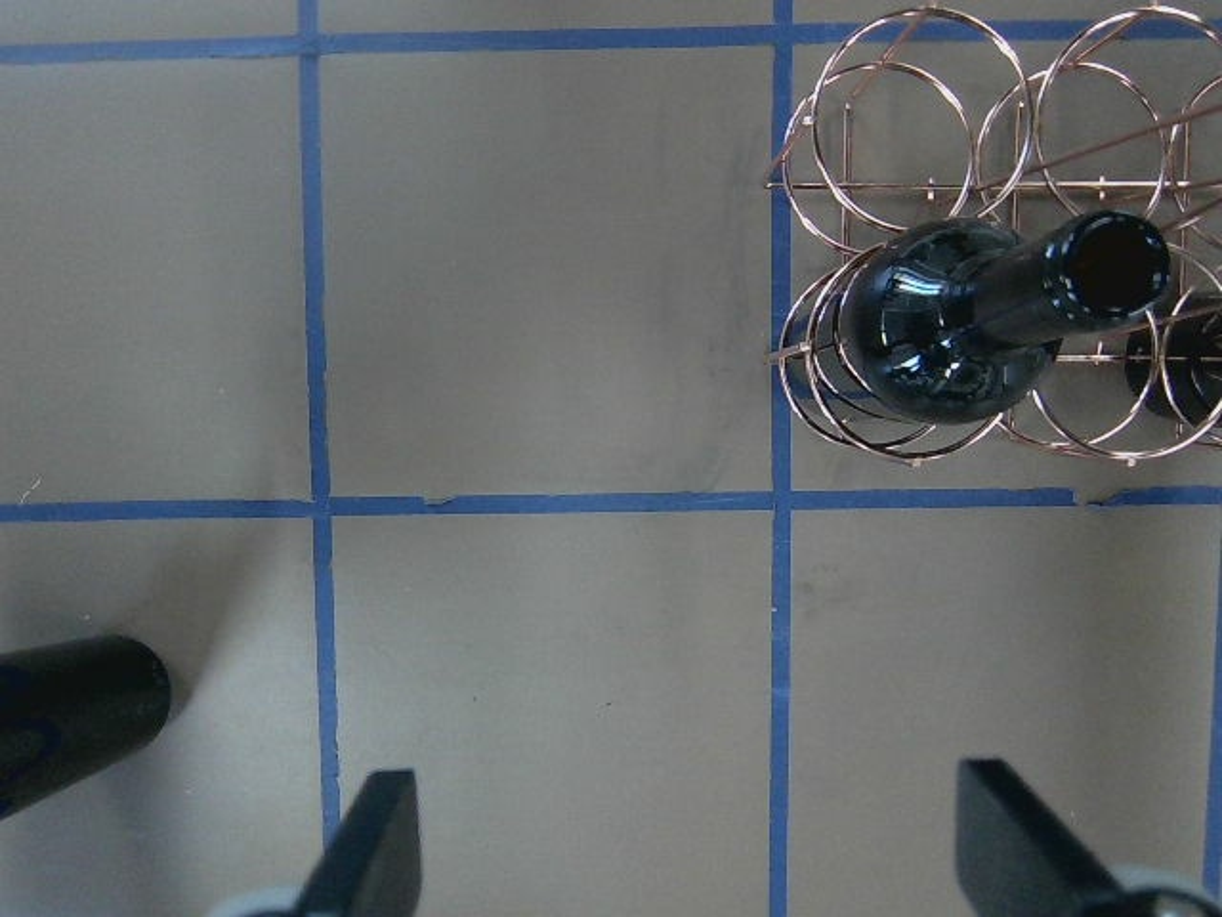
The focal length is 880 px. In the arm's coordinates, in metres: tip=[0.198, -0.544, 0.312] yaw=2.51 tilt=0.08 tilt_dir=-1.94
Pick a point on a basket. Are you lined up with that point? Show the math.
Basket: pixel (898, 106)
Where the gripper would land: (652, 557)
Offset right in the image ~ 0.128 m
Offset up in the image ~ 0.232 m
Image right, in the arm's axes = (cos(yaw), sin(yaw)) = (cos(2.51), sin(2.51)) = (-0.807, 0.590)
Image up, in the arm's axes = (-sin(yaw), cos(yaw)) = (-0.590, -0.807)
Move = offset right * image right + offset up * image up = 0.128 * (-0.807, 0.590) + 0.232 * (-0.590, -0.807) = (-0.240, -0.112) m
Target = tip + move = (0.198, -0.544) + (-0.240, -0.112) = (-0.042, -0.656) m
Distance to move = sqrt((-0.240)**2 + (-0.112)**2) = 0.265 m
Lined up (within 0.02 m)? 0.265 >= 0.02, so no
